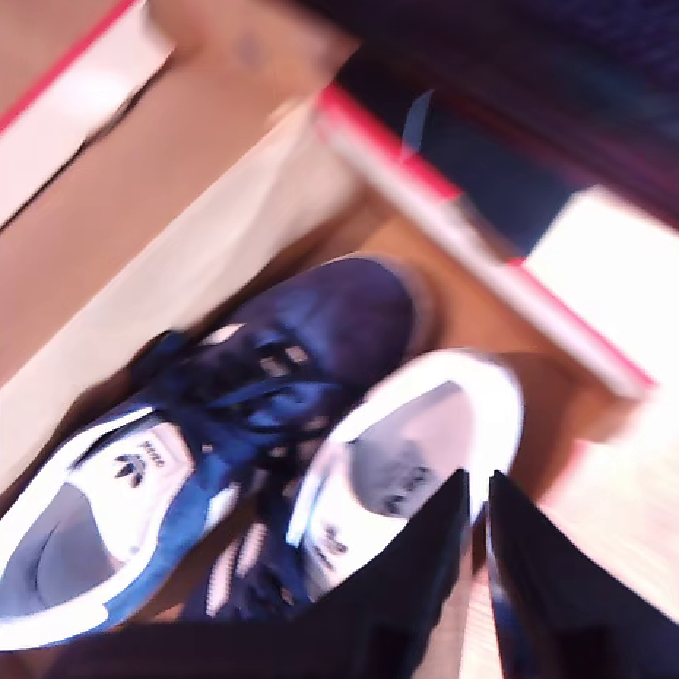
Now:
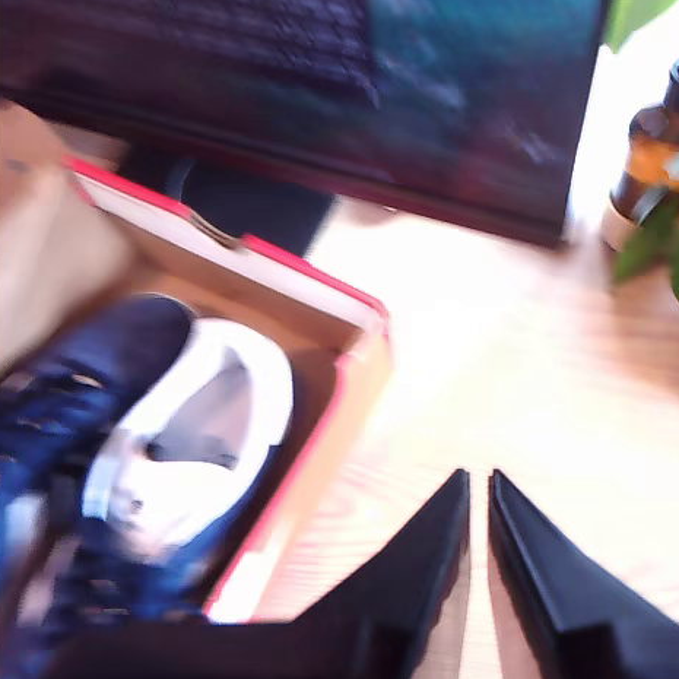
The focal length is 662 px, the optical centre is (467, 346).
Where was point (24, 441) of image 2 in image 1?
[226, 432]
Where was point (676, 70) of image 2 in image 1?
out of view
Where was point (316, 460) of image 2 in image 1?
hidden
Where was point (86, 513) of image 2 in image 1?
[288, 540]
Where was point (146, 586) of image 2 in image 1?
hidden
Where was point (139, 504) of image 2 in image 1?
[340, 551]
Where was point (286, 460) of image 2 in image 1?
hidden
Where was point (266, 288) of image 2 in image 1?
[512, 296]
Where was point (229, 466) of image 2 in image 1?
hidden
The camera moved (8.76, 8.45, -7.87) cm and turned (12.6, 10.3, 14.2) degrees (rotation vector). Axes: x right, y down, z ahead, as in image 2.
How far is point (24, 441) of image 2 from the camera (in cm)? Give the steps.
In image 1: (226, 432)
Lens distortion: small
With the camera's turn undone = (226, 432) rotated by (-12.6, -10.3, -14.2) degrees = (112, 685)
Shift in y = 685 - 441 = 244 px
Pixels from centre = 685 - 346 = 339 px
Depth = (focal length * move down - pixels from centre * move ahead) / shift = (662 * 8.45 - 339 * (-7.87)) / 244 = (5593.9 - (-2667.93)) / 244 = 8261.83 / 244 = 33.9 cm
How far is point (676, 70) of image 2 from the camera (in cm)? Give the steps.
In image 1: out of view, so can't triangulate
Depth by eye ~ 36.3 cm
